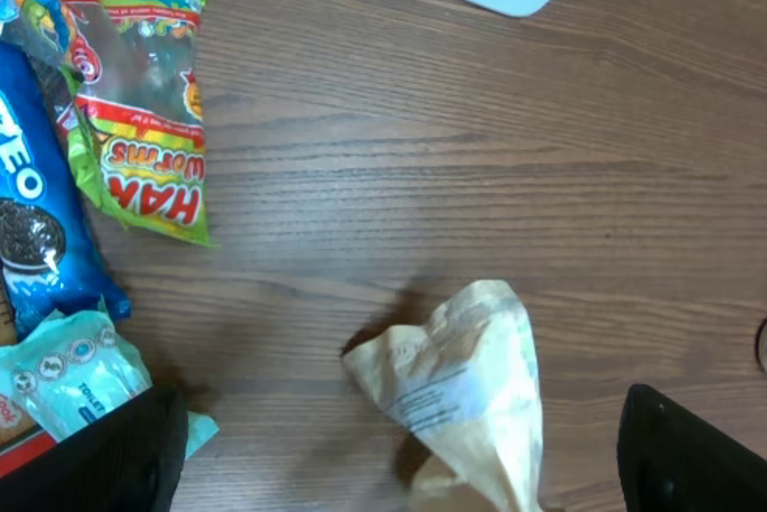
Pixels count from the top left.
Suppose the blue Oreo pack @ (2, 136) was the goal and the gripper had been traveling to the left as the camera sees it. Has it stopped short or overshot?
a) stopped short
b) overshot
a)
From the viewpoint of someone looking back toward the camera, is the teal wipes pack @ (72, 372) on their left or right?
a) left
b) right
b)
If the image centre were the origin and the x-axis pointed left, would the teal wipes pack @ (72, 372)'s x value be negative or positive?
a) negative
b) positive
b)
